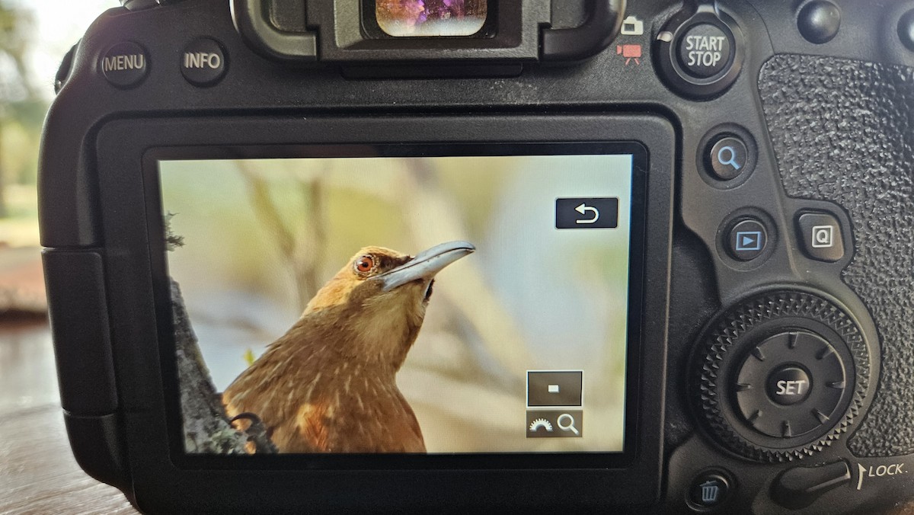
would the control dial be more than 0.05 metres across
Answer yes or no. No.
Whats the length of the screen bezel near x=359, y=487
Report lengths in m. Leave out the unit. 0.076
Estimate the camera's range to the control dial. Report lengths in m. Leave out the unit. 0.104
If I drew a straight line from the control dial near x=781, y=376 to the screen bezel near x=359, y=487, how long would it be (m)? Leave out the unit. 0.059
